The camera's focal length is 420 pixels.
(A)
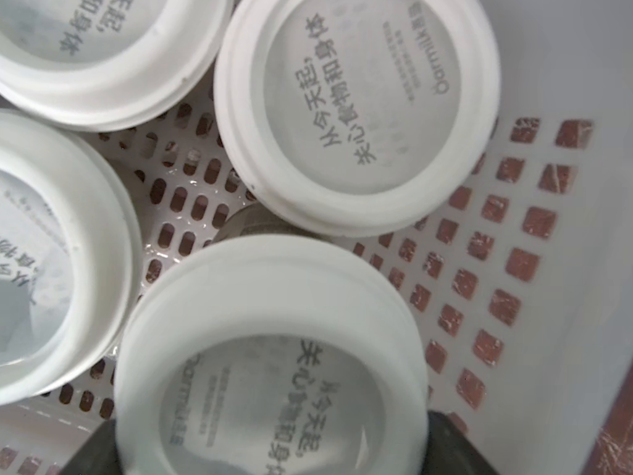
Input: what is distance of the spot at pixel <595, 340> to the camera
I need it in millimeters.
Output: 96
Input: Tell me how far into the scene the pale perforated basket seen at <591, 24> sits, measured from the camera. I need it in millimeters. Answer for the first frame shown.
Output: 99
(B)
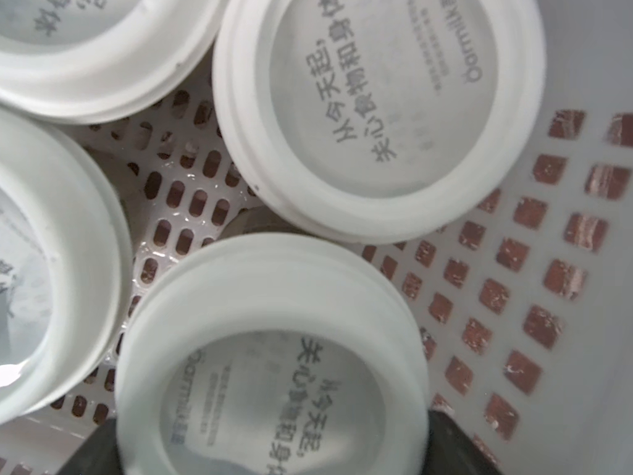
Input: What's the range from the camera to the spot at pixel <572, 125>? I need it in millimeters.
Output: 99
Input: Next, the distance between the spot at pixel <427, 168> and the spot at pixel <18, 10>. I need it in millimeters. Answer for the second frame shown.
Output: 93
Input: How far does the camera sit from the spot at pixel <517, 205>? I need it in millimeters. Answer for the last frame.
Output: 108
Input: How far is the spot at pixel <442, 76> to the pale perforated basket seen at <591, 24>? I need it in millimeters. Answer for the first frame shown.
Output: 35
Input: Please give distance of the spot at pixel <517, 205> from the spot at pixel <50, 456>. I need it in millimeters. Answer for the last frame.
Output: 196
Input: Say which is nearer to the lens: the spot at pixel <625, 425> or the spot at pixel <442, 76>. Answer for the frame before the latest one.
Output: spot at pixel <442, 76>
